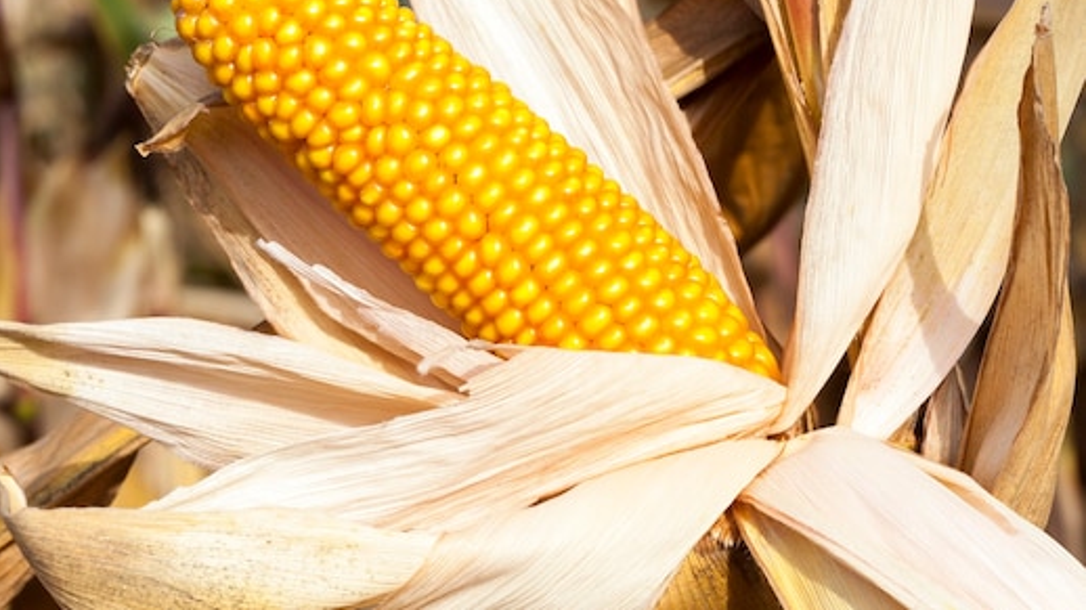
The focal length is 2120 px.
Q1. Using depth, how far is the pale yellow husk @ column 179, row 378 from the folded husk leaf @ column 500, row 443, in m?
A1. 0.083 meters

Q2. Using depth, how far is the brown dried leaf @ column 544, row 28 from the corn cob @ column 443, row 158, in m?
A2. 0.062 meters

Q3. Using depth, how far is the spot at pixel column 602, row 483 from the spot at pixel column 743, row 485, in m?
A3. 0.031 meters

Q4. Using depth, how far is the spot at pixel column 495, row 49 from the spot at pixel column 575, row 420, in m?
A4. 0.116 meters

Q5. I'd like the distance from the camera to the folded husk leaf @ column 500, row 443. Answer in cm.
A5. 47.6 centimeters

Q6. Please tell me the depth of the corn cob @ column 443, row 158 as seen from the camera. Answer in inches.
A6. 19.7 inches

